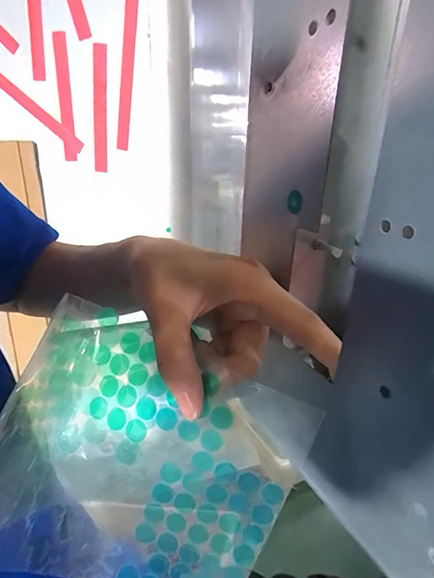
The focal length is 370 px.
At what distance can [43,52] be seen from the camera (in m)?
0.780

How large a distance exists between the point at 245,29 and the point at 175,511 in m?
1.885

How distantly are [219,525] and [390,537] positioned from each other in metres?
0.083

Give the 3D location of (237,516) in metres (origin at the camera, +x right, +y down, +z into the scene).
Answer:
(0.011, 0.119, 0.191)

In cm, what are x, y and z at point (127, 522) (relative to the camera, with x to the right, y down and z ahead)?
(-4.8, 12.6, 19.8)

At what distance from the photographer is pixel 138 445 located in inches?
7.61

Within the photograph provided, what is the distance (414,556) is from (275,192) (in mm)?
178

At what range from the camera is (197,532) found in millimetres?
196

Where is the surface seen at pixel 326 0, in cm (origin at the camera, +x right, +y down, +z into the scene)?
(4.4, -11.6, 14.8)

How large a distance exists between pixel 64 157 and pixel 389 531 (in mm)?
920

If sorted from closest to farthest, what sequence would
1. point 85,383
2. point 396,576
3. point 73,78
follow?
point 396,576 < point 85,383 < point 73,78

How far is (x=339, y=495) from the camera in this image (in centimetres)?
19.1

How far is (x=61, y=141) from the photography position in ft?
2.773

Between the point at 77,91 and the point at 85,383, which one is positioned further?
the point at 77,91

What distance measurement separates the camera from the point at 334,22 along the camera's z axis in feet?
0.475

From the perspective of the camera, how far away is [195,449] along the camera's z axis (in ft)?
0.621

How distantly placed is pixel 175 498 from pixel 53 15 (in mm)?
935

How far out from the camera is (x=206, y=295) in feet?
0.632

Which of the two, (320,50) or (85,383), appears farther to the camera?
(85,383)

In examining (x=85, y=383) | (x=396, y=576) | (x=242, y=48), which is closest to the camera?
(x=396, y=576)

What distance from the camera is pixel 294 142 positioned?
180 millimetres

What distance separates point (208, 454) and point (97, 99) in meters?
0.829

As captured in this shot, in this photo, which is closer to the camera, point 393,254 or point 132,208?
point 393,254
